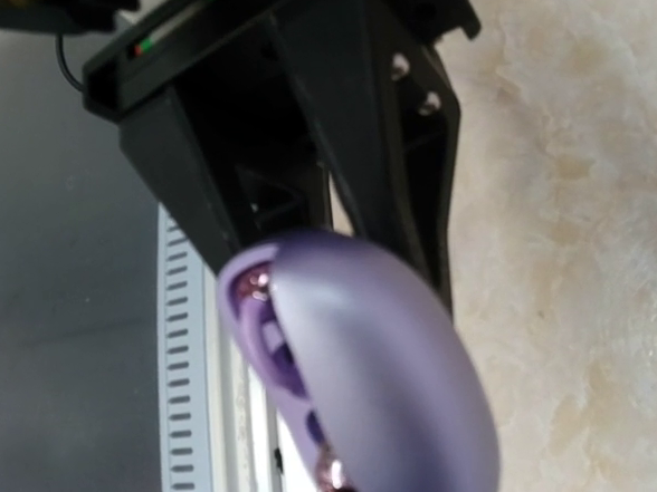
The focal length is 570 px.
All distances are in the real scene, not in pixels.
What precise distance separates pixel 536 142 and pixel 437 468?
0.863 ft

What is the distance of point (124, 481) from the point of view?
35.1 centimetres

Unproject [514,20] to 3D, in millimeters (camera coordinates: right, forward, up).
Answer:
(116, 331, 140)

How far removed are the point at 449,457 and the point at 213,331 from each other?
292 millimetres

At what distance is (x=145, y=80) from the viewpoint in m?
0.129

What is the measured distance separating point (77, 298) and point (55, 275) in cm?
3.9

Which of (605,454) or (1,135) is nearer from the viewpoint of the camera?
(605,454)

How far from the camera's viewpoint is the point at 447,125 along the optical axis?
0.464ft

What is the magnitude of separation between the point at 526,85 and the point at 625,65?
0.058 metres

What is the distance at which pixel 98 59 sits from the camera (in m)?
0.141

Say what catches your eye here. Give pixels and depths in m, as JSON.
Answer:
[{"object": "lid", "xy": [384, 383], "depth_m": 0.077}]

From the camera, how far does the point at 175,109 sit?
123 millimetres

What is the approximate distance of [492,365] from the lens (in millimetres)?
279

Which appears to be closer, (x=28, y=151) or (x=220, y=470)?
(x=220, y=470)

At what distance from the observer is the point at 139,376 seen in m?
0.370

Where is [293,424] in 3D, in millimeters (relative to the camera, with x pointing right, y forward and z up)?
(-7, 108, -35)

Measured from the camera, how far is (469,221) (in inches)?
12.07

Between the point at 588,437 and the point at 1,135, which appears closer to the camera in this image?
the point at 588,437
